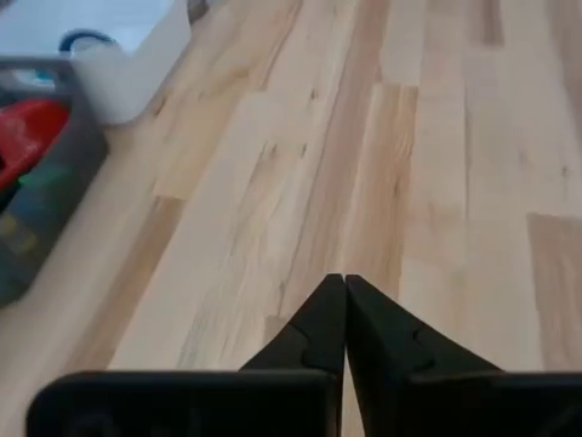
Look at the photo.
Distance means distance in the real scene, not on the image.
Euclidean the spot at <20, 288>–the spot at <564, 325>: 369mm.
3D distance between the spot at <473, 130> and the spot at <17, 256>: 375mm.
measured depth of the spot at <20, 288>: 287mm.
relative depth the spot at <473, 130> wrt the spot at <546, 335>: 111mm.
the spot at <428, 204> vs the spot at <564, 325> nearer: The spot at <564, 325>.
viewer distance to the spot at <17, 256>: 282mm.
